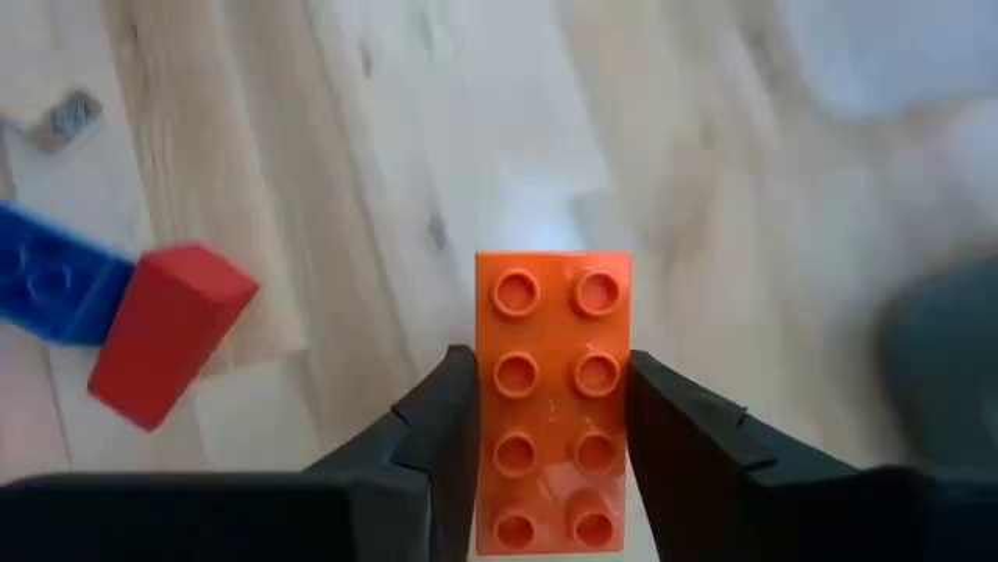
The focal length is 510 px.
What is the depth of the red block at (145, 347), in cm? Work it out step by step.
Actual size ≈ 6.2 cm
Opposite edges: (106, 402), (214, 253)
Size in pixels = √((214 − 106)² + (402 − 253)²) = 184 px
Distance from the camera = focal length × actual size / size in pixels = 510 × 6.2 / 184 = 17.2 cm
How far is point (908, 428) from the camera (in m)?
0.196
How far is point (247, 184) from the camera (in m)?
0.193
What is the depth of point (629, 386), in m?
0.097
